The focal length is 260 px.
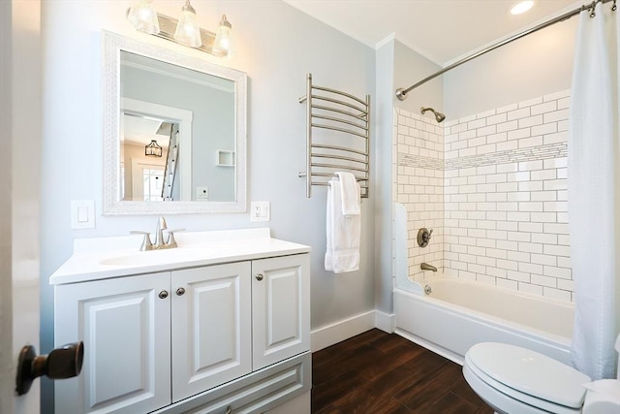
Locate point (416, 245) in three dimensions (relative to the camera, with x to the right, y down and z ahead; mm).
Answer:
(923, 337, 2260)

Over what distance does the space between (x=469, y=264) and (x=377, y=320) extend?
39.3 inches

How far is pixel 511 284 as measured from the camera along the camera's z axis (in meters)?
2.12

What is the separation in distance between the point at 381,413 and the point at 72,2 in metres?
2.44

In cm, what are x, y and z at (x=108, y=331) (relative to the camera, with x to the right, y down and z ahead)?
(-67, 41, 86)

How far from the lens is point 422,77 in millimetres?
2385

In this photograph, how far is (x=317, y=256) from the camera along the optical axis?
6.23 feet

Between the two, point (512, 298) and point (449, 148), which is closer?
point (512, 298)

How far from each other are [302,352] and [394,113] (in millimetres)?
1872

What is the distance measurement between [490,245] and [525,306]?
0.51m

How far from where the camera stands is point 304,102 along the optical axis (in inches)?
71.6

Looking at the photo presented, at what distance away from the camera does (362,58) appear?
2.16m

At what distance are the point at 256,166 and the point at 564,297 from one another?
7.69 feet

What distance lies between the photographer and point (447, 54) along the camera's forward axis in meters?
2.40

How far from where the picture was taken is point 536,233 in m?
1.99

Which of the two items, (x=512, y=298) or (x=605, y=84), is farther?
(x=512, y=298)

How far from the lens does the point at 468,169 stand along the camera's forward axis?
2387 mm

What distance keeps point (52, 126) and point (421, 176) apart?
246 centimetres

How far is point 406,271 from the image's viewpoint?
6.85 ft

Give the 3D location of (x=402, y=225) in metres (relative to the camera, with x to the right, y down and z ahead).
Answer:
(0.75, 0.15, 2.09)

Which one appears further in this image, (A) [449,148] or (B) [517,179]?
(A) [449,148]

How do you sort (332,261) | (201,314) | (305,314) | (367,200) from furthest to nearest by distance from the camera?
1. (367,200)
2. (332,261)
3. (305,314)
4. (201,314)

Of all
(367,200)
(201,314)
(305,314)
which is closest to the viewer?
(201,314)
